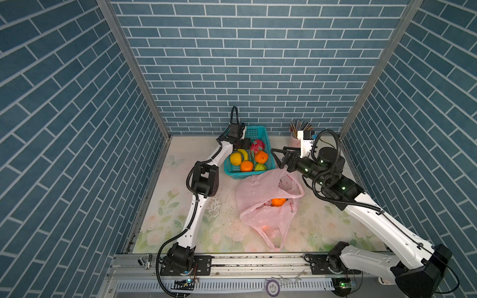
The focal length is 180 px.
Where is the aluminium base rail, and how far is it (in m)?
(273, 270), 0.747 m
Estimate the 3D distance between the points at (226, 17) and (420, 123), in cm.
87.4
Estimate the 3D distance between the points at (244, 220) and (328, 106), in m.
0.820
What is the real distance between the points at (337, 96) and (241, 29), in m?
0.636
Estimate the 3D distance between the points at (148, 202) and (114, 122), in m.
0.426
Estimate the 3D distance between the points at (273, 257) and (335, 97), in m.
0.899
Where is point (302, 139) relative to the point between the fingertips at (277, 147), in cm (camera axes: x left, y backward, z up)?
-6.8, 8.1, 2.3
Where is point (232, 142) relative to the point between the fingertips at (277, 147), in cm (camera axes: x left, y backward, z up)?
18.2, -17.1, 2.8
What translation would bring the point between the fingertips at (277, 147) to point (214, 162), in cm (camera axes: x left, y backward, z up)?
24.2, -4.7, -5.8
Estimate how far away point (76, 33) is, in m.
0.606
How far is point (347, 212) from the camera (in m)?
0.496
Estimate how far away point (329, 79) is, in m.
0.966
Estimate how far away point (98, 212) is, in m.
0.687
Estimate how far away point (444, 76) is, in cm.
61.9
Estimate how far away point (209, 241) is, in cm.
81.5
